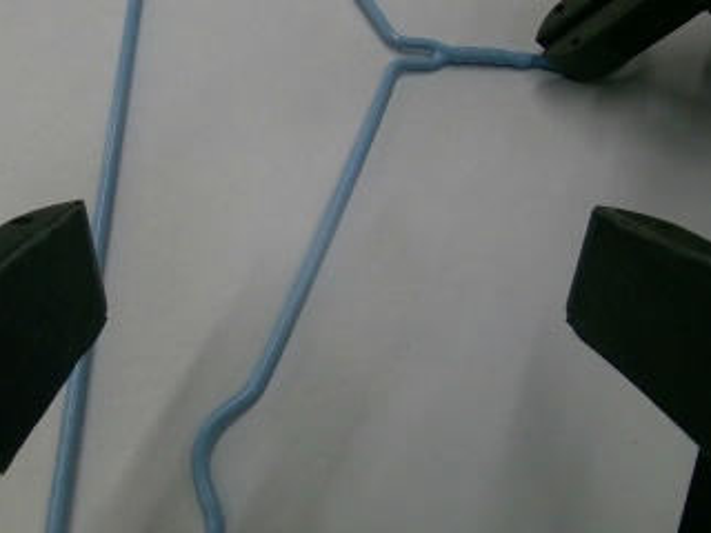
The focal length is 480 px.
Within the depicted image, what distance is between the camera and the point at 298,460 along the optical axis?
12.6cm

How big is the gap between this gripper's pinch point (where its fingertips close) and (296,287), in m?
0.040

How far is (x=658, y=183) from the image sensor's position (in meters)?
0.180

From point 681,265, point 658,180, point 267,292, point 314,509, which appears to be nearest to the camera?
point 681,265

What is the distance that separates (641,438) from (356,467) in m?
0.081

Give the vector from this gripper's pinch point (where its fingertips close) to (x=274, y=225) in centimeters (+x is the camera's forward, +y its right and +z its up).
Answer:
(4.3, -2.0, 0.8)

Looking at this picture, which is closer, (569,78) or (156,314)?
(156,314)

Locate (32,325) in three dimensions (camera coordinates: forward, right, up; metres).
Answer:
(0.066, -0.047, -0.009)

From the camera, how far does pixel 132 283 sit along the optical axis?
137 millimetres

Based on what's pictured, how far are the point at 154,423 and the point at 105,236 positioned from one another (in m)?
0.059

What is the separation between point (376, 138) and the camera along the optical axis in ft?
0.556

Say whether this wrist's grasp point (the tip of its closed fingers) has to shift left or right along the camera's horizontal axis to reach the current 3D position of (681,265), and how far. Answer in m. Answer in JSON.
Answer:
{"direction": "right", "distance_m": 0.053}

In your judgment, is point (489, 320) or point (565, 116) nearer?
point (489, 320)

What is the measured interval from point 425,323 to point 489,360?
21 millimetres

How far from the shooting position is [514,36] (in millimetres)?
198

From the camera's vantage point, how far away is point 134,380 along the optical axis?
0.127 m

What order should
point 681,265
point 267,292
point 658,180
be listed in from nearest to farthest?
point 681,265 < point 267,292 < point 658,180

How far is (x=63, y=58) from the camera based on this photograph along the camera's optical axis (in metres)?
0.165

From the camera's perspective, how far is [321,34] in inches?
7.29

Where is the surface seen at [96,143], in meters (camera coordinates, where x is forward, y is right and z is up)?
(0.153, -0.087, 0.041)

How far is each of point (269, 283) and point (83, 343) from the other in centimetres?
6.8

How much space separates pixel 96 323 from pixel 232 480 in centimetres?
6.0

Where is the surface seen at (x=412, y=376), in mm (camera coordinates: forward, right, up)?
(139, 16, -31)

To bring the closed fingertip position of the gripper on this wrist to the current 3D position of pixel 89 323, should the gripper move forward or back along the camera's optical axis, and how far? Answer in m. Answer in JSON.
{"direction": "back", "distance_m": 0.026}

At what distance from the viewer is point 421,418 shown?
135mm

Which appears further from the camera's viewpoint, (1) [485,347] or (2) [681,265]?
(1) [485,347]

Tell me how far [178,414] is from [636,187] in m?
0.168
